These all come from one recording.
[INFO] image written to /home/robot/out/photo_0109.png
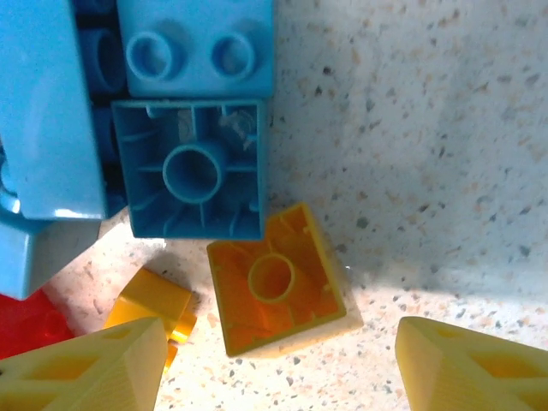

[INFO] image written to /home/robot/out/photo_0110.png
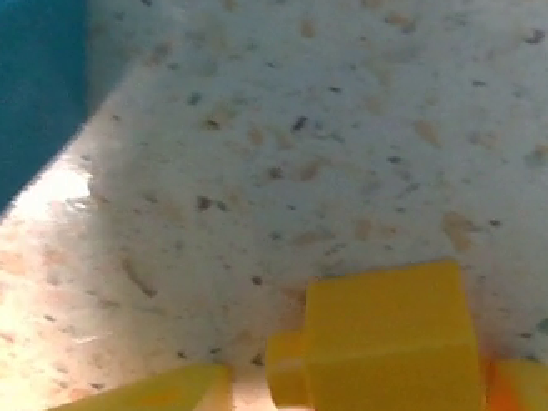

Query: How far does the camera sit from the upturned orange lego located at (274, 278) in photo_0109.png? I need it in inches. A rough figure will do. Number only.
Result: 4
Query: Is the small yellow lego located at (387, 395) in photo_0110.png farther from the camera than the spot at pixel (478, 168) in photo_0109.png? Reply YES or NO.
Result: NO.
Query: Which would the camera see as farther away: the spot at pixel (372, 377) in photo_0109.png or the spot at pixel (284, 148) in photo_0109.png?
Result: spot at pixel (372, 377) in photo_0109.png
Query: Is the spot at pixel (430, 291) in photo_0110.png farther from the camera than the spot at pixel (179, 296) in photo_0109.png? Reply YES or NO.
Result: NO.
